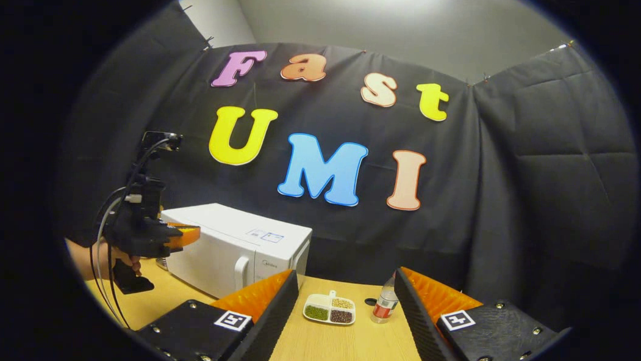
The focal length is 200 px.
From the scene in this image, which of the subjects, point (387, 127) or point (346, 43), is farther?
point (346, 43)

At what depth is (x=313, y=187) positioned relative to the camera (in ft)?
2.671

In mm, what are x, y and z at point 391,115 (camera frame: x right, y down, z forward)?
(323, -355, 836)

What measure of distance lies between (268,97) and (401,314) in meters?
1.162

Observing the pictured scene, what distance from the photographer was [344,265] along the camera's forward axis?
0.771 metres

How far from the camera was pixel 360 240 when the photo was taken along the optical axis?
77.9 cm

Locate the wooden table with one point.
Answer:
(333, 357)

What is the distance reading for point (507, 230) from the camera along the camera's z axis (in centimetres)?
49.7

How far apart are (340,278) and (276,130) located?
798mm

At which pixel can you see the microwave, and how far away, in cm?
(236, 247), 38.6 cm

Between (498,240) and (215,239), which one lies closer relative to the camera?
(215,239)

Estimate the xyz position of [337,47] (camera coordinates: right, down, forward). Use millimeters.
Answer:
(67, -919, 935)

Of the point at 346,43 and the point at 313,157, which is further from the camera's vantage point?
the point at 346,43

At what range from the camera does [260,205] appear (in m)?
0.822

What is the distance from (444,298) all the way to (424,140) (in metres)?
0.887

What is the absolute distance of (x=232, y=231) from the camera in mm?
441

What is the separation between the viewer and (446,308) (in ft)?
0.219

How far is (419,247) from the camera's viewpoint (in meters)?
0.748

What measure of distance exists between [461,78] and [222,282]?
169.7 cm

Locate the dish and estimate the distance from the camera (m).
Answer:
(329,308), 0.461 m
